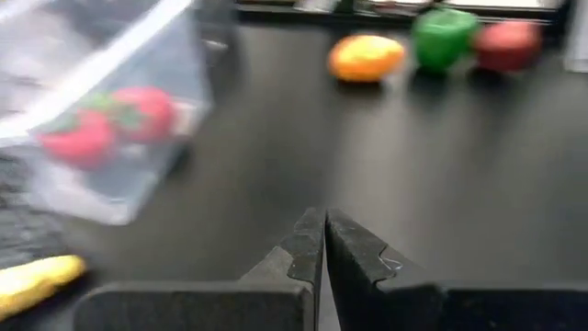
Tell me which of the spot at pixel x=343, y=255 and the spot at pixel x=231, y=148 sits nearer to the lens. spot at pixel x=343, y=255
What's the depth of the spot at pixel x=525, y=75 in this frame? Use meters. 0.440
How far back from the lens is the spot at pixel x=422, y=44? Use meters. 0.419
What's the depth of the spot at pixel x=551, y=142 in this frame? Use meters. 0.350
What's the 3D distance the spot at pixel x=559, y=15 to the spot at pixel x=422, y=44? Use meters. 0.284
So how far away from us is the spot at pixel x=559, y=15 in this picture? Use meters. 0.494
